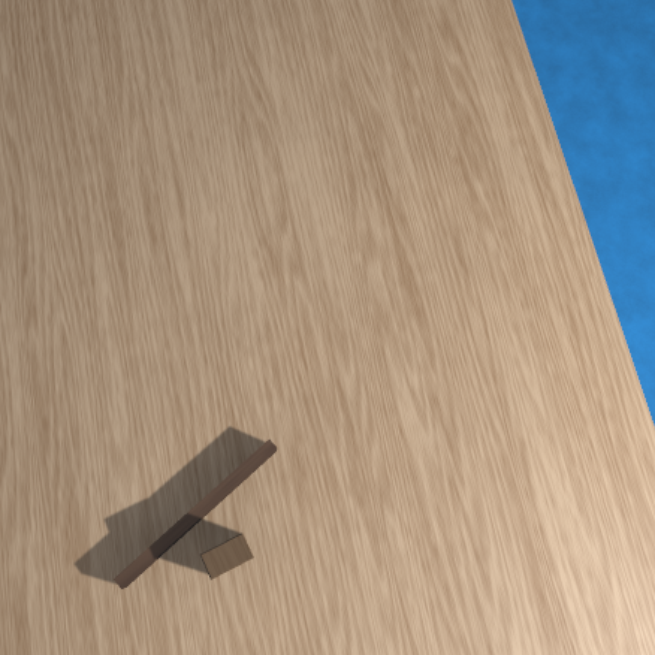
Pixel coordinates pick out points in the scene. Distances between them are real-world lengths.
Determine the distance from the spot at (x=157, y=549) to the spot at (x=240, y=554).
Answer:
6.0 cm
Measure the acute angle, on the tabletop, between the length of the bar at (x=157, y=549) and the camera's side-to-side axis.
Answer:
43°
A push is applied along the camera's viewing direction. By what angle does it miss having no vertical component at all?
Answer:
73°
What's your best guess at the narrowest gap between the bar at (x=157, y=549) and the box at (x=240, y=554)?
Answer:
1.7 cm
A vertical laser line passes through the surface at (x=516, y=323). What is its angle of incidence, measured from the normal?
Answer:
0°
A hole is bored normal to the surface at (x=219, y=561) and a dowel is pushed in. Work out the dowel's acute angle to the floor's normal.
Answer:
0°
